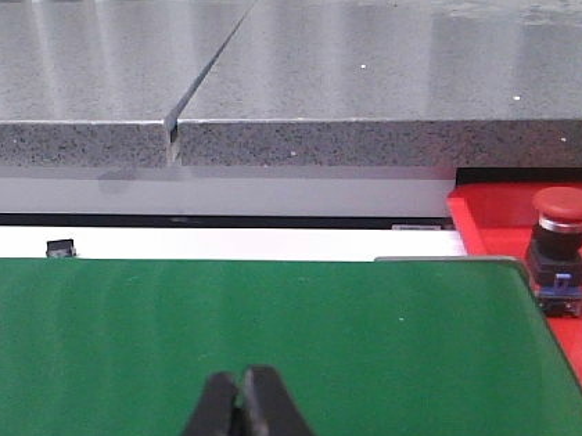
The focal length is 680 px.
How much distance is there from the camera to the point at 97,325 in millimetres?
325

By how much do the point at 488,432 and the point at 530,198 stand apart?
0.313 m

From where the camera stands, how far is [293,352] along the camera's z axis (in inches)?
12.10

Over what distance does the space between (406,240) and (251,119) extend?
0.155m

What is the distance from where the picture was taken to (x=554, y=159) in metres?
0.520

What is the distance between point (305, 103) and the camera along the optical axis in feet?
1.816

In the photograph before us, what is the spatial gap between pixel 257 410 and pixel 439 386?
206 millimetres

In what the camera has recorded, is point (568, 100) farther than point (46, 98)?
No

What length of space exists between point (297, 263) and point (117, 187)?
245mm

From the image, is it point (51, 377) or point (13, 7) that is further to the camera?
point (13, 7)

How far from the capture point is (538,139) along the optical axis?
0.513 metres

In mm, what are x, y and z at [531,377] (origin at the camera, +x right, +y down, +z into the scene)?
(100, 67, 293)

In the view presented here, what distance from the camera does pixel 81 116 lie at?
0.534 metres

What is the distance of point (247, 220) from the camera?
1.889 ft

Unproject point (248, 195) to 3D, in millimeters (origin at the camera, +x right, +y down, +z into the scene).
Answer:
(-35, -18, 564)

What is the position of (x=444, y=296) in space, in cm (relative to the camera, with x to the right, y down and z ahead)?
(7.6, 3.9, 34.7)

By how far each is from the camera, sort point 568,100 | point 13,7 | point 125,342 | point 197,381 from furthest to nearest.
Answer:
point 13,7 > point 568,100 > point 125,342 > point 197,381

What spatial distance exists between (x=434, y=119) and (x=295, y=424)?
443 millimetres

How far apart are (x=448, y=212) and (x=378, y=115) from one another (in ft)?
0.338

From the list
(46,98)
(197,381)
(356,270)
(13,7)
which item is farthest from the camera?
(13,7)

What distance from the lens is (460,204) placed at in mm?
529

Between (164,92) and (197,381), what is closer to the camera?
(197,381)

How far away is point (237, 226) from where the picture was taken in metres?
0.576
